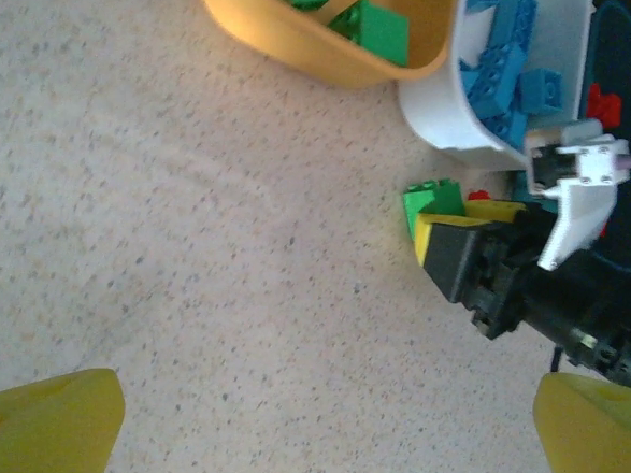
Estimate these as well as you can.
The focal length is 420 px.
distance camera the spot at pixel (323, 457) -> 289 millimeters
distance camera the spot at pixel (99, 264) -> 218 millimeters
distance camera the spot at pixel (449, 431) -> 358 millimeters
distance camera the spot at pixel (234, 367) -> 257 millimeters
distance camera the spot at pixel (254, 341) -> 263 millimeters
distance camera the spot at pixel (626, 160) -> 200 millimeters
